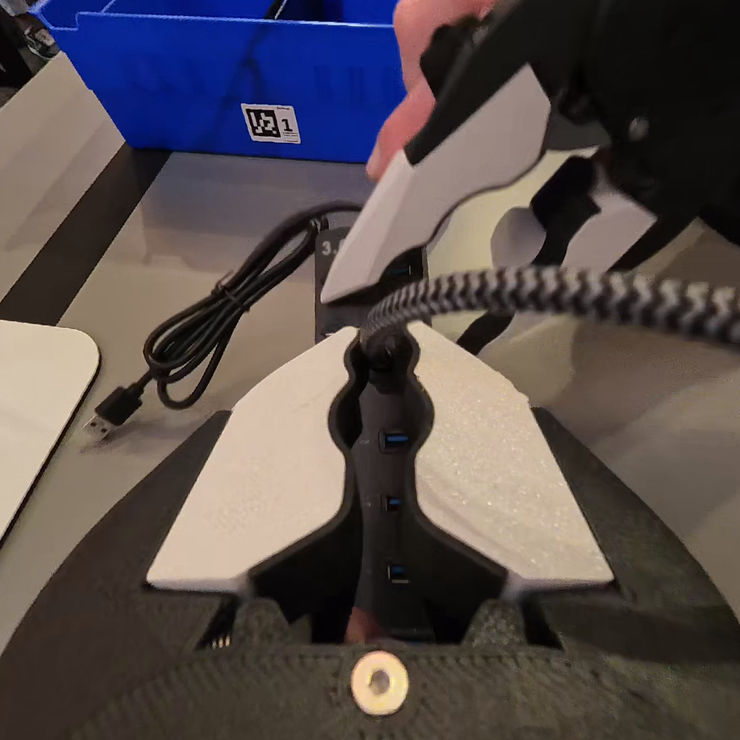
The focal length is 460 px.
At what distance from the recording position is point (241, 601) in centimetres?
6.2

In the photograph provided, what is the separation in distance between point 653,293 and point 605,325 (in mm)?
248

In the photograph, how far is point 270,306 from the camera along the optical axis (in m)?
0.297

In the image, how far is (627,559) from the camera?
6.4cm

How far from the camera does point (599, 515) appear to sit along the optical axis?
7.1 centimetres

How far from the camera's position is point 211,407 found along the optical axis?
0.855 feet

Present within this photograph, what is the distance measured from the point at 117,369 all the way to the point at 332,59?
237mm

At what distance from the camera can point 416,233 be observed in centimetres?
15.4

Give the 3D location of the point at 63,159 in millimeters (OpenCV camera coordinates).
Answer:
(-255, -175, 387)

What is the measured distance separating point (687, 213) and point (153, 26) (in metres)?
0.327

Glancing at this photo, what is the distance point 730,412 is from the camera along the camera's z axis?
0.244m

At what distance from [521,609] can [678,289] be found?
0.046 m

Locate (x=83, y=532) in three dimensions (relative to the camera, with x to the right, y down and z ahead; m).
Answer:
(-0.140, 0.080, 0.228)

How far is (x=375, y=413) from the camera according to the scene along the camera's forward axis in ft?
0.544

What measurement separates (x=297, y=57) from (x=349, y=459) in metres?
0.307

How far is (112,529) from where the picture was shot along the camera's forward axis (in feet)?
0.233

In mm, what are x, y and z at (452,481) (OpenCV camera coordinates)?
(14, 19, 77)
